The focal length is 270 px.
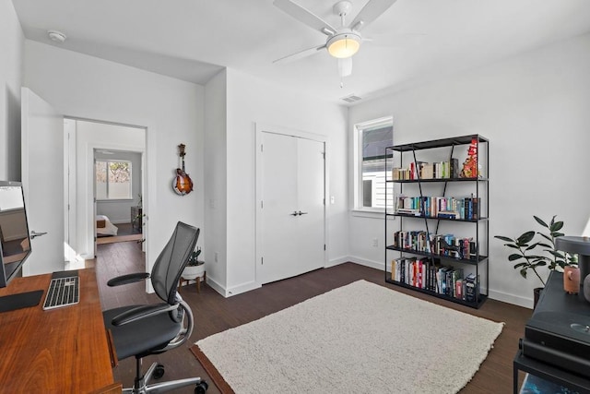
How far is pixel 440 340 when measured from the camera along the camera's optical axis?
7.20ft

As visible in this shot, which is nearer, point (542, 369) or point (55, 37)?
point (542, 369)

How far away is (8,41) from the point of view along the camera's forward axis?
77.0 inches

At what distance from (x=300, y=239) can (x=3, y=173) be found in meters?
3.05

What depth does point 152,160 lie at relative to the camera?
10.7ft

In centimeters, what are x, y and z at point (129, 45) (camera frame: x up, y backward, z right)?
(149, -265, -163)

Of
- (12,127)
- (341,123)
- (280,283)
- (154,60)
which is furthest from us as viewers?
(341,123)

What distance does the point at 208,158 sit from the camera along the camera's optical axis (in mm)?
3523

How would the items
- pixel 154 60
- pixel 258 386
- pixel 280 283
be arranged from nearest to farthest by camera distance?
pixel 258 386, pixel 154 60, pixel 280 283

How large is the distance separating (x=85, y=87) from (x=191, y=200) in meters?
1.65

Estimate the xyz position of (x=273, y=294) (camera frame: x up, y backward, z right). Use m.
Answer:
(-1.17, -3.21, -0.26)

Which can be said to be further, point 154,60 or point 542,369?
point 154,60

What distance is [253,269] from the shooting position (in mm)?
3404

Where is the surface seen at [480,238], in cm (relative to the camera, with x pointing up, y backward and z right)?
(-49, -314, 217)

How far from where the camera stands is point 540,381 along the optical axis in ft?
4.71

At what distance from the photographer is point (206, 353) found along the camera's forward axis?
2.04m

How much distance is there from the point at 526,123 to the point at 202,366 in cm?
380

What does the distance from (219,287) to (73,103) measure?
252cm

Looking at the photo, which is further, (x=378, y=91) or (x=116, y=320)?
(x=378, y=91)

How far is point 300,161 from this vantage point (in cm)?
394

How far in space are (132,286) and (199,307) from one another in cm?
122

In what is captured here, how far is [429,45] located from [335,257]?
313 centimetres

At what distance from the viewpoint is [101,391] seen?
676 millimetres
